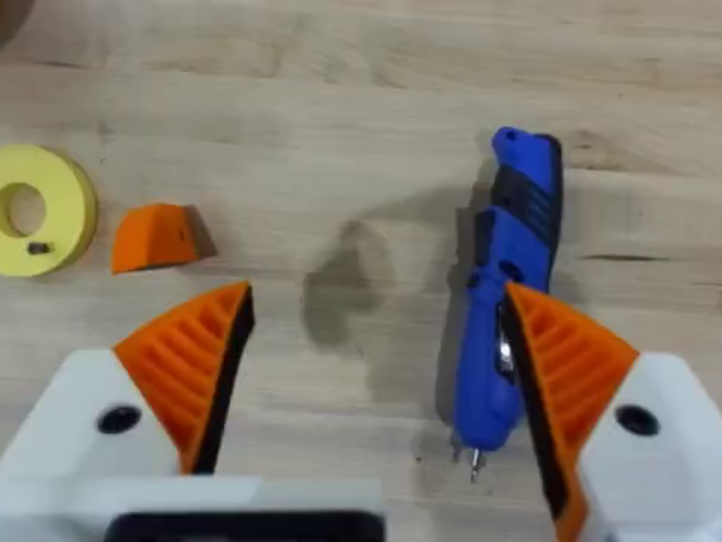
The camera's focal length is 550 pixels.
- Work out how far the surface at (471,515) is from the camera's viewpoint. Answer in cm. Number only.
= 39.4
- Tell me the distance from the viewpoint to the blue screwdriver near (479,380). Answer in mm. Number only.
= 345
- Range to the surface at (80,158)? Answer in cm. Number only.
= 38.0
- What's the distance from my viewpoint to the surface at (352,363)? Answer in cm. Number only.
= 38.7
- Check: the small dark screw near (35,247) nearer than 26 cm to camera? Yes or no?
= no
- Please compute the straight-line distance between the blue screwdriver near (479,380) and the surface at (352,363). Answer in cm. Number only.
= 9.0
